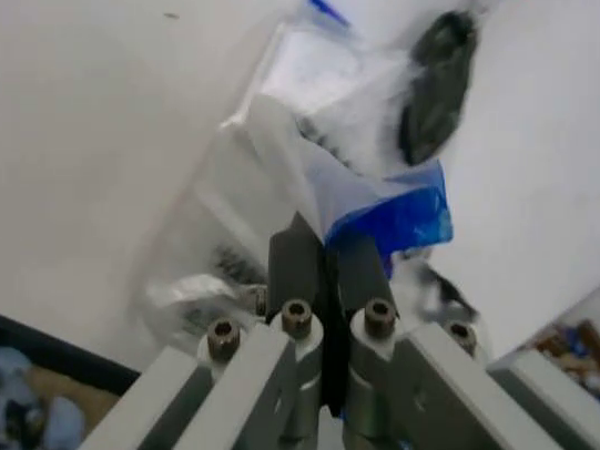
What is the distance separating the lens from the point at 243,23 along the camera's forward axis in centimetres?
34.0

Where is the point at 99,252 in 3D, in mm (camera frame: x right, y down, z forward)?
(-249, 25, 436)

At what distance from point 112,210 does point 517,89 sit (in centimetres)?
48.4

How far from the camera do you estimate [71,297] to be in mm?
464

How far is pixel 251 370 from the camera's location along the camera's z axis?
70mm

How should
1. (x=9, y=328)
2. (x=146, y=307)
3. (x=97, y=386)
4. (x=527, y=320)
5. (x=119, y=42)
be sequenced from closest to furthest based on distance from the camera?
(x=119, y=42)
(x=146, y=307)
(x=9, y=328)
(x=97, y=386)
(x=527, y=320)

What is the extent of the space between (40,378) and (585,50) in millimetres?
763

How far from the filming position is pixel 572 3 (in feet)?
1.274

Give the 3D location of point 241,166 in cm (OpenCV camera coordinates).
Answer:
(-5.8, -4.4, 35.5)

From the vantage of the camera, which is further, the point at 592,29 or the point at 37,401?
the point at 37,401

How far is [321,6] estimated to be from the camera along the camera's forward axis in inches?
13.55

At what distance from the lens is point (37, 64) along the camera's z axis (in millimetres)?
323

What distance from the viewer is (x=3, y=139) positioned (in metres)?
0.350

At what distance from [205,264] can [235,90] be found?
145 mm

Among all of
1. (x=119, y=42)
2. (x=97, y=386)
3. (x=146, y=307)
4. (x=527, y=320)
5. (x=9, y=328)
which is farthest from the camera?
(x=527, y=320)

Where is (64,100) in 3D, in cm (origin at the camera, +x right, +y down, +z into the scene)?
(-23.2, -9.3, 34.3)

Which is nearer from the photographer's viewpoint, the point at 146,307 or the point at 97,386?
the point at 146,307

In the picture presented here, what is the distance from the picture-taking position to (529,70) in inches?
16.46

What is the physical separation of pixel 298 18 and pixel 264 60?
0.044m

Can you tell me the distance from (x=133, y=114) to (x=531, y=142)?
480 mm

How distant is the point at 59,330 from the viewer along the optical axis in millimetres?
490

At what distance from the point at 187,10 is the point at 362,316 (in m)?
0.312

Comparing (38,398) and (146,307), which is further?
(38,398)
